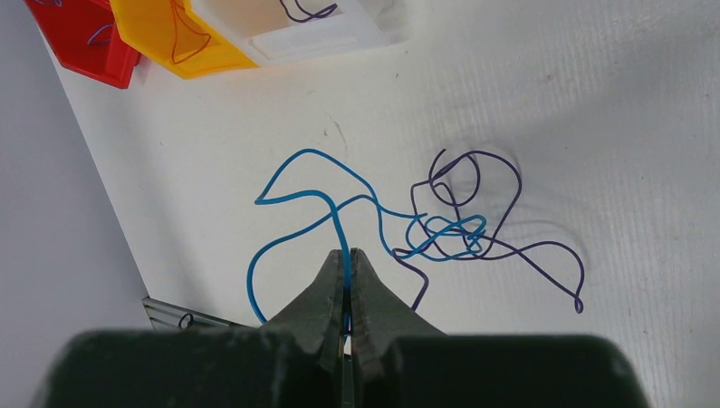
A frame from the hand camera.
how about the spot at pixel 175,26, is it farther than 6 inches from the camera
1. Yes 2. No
1.
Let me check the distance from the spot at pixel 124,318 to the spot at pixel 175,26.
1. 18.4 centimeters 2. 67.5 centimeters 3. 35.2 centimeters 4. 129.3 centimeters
2.
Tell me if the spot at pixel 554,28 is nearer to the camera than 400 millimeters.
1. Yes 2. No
1.
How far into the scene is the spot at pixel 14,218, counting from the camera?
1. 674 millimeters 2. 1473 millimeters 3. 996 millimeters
1.
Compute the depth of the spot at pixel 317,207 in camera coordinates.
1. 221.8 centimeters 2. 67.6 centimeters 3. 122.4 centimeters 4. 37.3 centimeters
4.
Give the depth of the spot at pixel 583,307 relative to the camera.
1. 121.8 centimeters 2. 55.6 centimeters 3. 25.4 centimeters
3.
